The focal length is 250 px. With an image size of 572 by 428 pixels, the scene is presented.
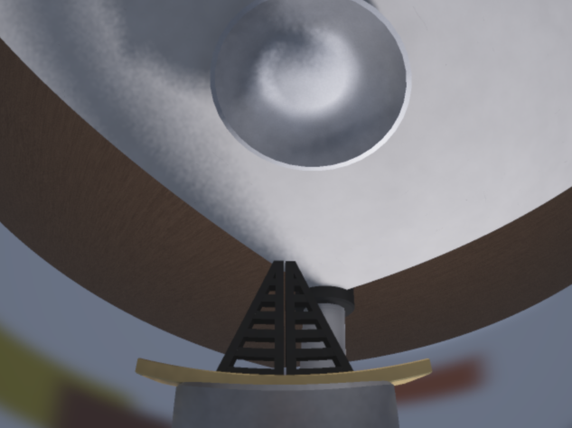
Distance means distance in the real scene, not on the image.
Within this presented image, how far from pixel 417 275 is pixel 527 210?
1.725 meters

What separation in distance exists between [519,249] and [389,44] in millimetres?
2271

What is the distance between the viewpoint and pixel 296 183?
0.203 m

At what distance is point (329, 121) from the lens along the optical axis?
0.505 ft

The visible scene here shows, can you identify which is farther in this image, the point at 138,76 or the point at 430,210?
the point at 430,210

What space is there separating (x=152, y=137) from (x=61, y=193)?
2.033m

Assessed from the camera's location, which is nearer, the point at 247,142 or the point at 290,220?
the point at 247,142

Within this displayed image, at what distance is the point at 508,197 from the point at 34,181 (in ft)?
8.527

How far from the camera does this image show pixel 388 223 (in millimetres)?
226

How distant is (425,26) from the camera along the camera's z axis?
0.335 ft

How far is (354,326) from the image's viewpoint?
2.531 metres

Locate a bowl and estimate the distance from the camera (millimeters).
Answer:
[310,78], 136 millimeters

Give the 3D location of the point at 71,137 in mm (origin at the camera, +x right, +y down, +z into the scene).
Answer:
(-1249, -447, 1015)

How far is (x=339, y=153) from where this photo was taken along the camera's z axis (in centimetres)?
15.2

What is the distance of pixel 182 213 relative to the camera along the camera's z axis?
54.82 inches

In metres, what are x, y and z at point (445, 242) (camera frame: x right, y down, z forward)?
(0.180, 0.032, 0.240)

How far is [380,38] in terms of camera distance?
0.328 ft
